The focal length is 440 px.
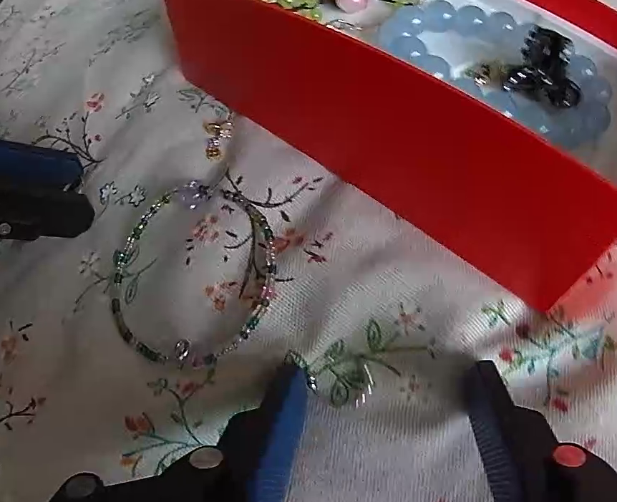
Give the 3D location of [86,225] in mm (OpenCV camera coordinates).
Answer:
(-86, -10, 154)

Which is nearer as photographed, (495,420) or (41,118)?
(495,420)

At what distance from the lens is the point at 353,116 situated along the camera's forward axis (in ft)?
0.400

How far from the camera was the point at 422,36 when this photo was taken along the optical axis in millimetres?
132

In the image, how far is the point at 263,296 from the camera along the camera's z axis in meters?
0.131

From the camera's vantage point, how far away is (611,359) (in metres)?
0.102

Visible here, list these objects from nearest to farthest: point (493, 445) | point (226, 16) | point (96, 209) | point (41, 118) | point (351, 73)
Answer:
point (493, 445)
point (351, 73)
point (226, 16)
point (96, 209)
point (41, 118)

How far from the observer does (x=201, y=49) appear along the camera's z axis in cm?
15.8

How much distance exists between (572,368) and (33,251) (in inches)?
7.46

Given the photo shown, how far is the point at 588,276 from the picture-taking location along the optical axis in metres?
0.123

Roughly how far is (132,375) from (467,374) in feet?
0.315

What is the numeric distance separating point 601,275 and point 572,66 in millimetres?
71

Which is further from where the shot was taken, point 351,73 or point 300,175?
point 300,175

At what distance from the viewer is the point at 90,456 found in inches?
4.19

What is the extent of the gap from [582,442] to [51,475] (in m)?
0.152

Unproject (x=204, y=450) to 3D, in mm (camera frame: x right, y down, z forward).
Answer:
(-22, 39, 81)

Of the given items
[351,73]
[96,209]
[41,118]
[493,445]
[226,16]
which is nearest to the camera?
[493,445]

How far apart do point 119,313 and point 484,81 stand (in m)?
0.138

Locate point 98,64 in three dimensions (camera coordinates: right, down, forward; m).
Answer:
(-0.115, -0.097, 0.200)

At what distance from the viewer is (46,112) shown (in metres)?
0.189

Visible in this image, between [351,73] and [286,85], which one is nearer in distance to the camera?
[351,73]

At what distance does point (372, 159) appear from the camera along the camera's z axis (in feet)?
0.425

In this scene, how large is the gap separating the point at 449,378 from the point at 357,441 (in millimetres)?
30
